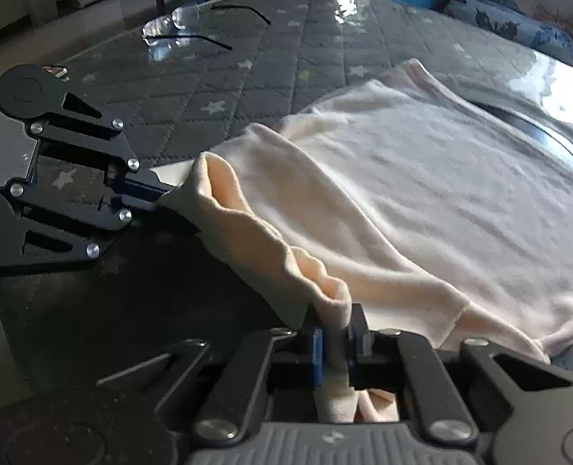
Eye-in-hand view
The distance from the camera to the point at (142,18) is 294.6 centimeters.
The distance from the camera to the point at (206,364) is 8.6 centimeters.
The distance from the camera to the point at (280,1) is 62.6 centimeters.
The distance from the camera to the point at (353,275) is 21.3 centimeters.
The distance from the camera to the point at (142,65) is 47.1 centimeters.
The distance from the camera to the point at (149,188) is 22.1 centimeters.
